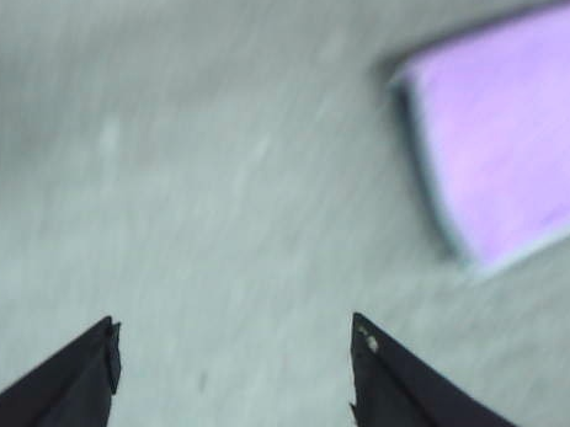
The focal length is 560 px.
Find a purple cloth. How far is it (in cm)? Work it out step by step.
Position in the image: (511, 99)
Opposite edges: (501, 24), (564, 235)
Size in pixels = sqrt((564 - 501)^2 + (235 - 24)^2) = 220 px
Physical size ≈ 12.1 cm
Depth = focal length * physical size / size in pixels = 560 * 12.1 / 220 = 30.8 cm
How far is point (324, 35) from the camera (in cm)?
30.0
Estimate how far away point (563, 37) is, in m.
0.311
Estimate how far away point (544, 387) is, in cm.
32.5
